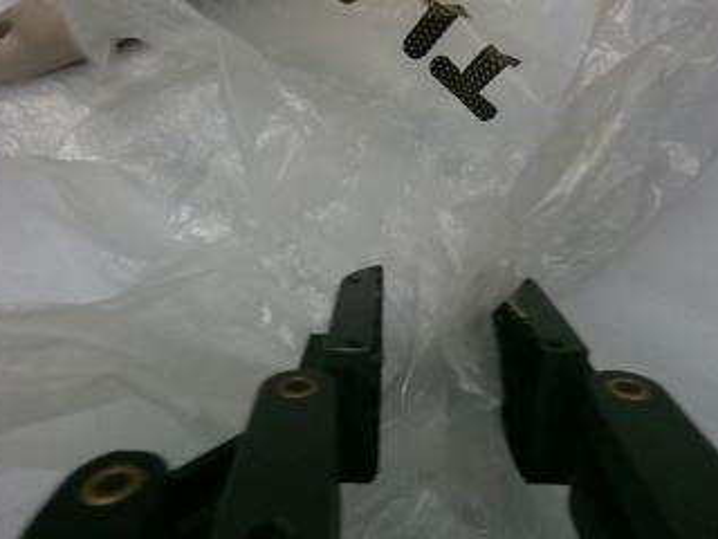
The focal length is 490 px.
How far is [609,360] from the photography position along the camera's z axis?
125mm

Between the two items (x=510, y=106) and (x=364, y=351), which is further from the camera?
(x=510, y=106)

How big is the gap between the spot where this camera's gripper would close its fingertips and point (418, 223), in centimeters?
4.7

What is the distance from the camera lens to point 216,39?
191mm

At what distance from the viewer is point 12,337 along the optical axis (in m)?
0.166

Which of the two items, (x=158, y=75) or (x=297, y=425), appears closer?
(x=297, y=425)

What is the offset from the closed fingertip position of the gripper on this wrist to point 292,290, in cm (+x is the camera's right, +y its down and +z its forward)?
(-3.6, 0.0, 4.5)

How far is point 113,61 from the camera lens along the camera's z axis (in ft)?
0.666

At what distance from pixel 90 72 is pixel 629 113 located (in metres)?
0.208

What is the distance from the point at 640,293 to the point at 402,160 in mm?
87

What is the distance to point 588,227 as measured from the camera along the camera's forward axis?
15.2cm

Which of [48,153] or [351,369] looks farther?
[48,153]

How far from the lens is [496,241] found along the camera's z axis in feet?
0.444

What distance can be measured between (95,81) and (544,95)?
175 millimetres

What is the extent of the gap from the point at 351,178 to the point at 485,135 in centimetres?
4.9

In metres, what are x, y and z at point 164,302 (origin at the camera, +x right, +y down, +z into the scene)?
(-0.064, 0.011, 0.166)

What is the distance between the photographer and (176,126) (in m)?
0.191

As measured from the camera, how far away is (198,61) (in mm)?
196

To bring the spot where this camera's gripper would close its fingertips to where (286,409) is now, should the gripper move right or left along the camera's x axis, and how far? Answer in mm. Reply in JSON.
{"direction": "left", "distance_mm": 25}

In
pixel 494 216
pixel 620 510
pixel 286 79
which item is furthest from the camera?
pixel 286 79

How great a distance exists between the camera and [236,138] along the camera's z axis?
0.186m

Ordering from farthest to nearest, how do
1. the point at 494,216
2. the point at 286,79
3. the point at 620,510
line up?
the point at 286,79, the point at 494,216, the point at 620,510

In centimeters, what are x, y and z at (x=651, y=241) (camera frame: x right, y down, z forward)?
(9.4, -0.9, 15.1)

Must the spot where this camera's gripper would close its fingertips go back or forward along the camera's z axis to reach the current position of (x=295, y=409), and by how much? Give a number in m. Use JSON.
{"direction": "back", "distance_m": 0.045}

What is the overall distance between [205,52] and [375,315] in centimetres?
15.4

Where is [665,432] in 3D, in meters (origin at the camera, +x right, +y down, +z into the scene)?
(0.040, 0.021, 0.061)

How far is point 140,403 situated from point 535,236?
0.418ft
